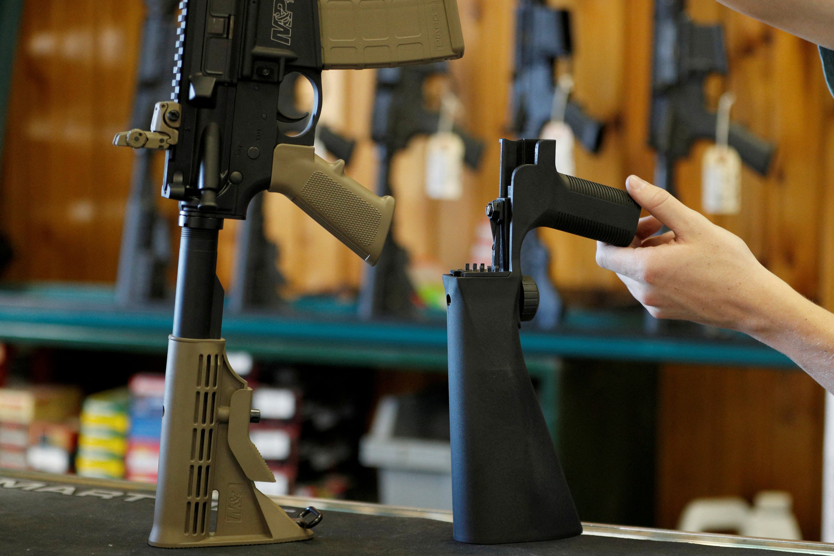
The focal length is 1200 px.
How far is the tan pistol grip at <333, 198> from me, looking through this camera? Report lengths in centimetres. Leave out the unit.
82.6
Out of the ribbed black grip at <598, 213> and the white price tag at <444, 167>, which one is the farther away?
white price tag
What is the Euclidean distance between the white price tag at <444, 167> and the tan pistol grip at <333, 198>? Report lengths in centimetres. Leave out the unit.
56.3
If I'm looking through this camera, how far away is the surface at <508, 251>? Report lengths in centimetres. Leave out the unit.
82.3
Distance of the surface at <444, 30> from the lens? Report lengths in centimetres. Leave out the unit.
86.0
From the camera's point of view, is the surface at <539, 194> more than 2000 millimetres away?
No
